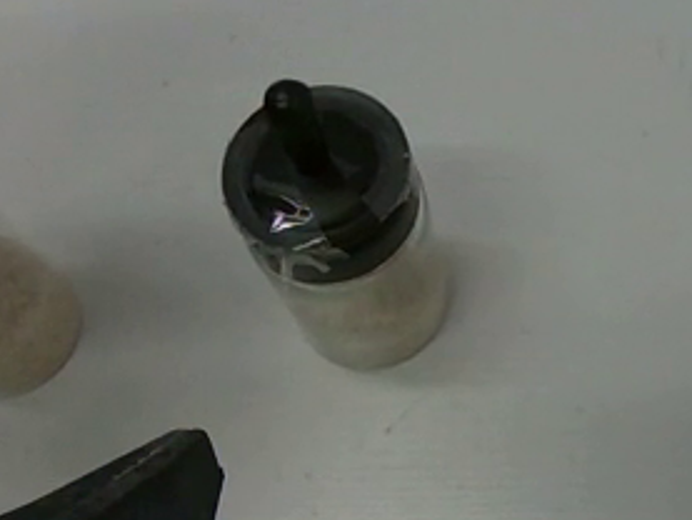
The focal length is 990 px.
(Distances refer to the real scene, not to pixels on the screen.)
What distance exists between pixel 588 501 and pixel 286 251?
0.499ft

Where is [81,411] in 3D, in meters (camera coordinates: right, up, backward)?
(-0.106, -0.062, -0.419)

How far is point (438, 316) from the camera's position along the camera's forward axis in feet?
1.294

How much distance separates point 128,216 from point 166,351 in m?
0.068

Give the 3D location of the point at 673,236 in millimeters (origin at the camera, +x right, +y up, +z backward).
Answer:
(137, 10, -400)

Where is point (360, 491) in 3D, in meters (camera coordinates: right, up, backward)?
(0.006, -0.089, -0.381)

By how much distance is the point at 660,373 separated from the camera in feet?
1.235

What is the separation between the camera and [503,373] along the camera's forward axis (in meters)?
0.390

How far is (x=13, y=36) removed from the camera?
1.682ft

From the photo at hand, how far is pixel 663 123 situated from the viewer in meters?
0.424

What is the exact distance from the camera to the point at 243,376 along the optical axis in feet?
1.350

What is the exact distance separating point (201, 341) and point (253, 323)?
2.3cm

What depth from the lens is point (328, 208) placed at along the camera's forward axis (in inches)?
12.22

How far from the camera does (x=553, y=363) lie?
38.7 cm

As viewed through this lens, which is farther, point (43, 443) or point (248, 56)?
point (248, 56)

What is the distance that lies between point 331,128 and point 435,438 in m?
0.134

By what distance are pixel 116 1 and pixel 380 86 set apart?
0.145 m

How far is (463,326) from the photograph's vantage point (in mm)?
402

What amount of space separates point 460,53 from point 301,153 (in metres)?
0.179

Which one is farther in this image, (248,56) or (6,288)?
(248,56)
